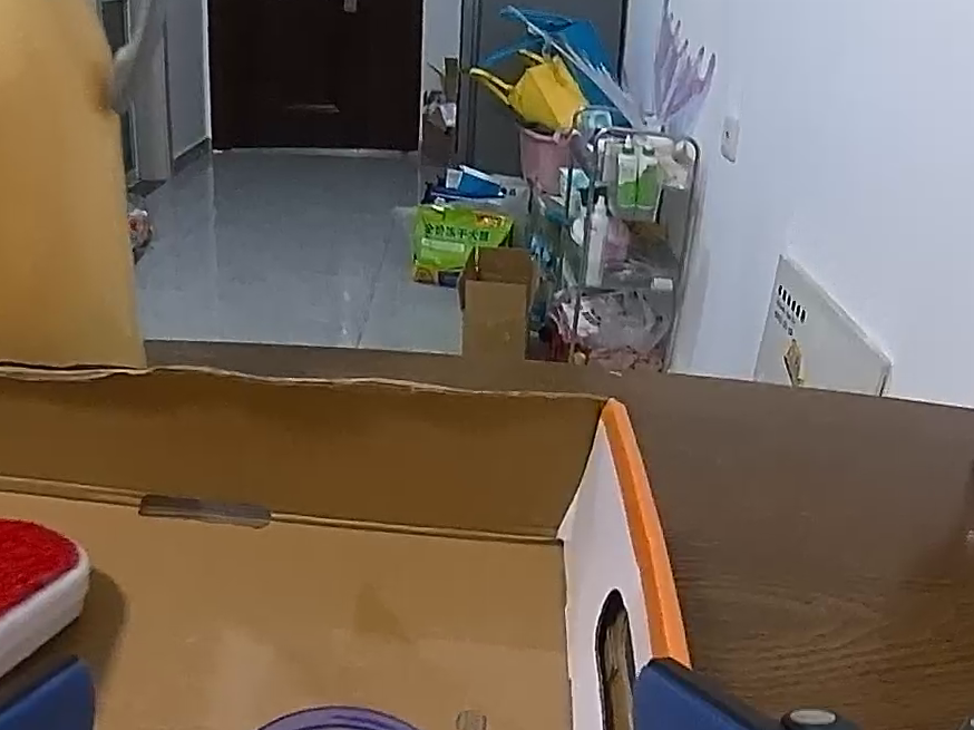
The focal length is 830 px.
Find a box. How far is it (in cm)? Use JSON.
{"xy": [497, 284], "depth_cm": 195.4}
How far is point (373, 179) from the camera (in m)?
3.802
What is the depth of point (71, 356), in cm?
34.5
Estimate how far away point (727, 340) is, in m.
1.564
